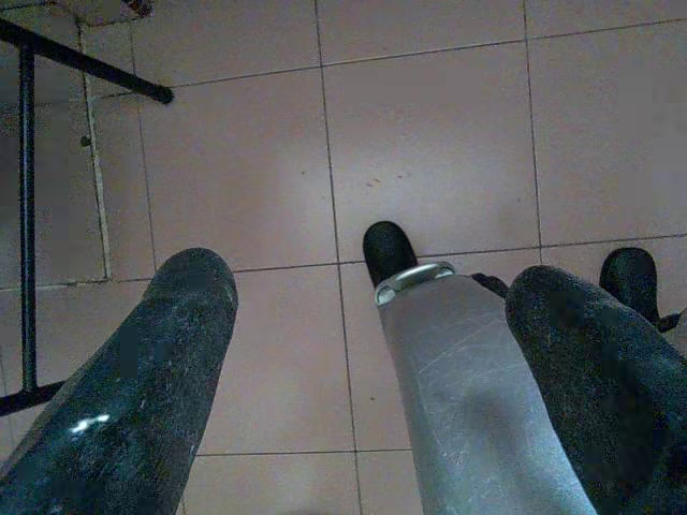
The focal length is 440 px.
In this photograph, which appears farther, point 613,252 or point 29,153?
point 613,252

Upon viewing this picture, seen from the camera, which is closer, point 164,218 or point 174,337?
point 174,337

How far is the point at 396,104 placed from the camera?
0.63 m

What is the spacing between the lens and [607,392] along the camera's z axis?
0.07m

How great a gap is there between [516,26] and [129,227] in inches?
25.82

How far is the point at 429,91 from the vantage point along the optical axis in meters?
0.62

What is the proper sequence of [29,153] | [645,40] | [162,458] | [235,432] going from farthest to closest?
[235,432]
[645,40]
[29,153]
[162,458]

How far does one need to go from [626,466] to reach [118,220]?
0.76 m

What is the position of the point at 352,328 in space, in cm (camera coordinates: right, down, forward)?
(0.5, 11.1, 67.2)

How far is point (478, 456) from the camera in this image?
0.391 ft

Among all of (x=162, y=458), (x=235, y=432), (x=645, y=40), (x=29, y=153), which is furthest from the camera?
(x=235, y=432)

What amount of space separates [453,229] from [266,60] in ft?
1.24

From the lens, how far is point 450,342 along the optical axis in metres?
0.17

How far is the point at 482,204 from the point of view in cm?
62.9

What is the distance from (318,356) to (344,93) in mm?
404

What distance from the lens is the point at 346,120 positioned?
64.2cm

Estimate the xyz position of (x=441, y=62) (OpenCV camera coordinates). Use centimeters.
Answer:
(13.2, -27.8, 61.4)

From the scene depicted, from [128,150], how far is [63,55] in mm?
185

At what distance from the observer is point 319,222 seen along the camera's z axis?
662 mm

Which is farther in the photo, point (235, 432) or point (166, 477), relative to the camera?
point (235, 432)

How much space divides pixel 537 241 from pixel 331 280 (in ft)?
1.01

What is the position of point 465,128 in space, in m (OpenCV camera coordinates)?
(0.167, -0.187, 0.622)

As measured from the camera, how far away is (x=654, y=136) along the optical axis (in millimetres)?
589
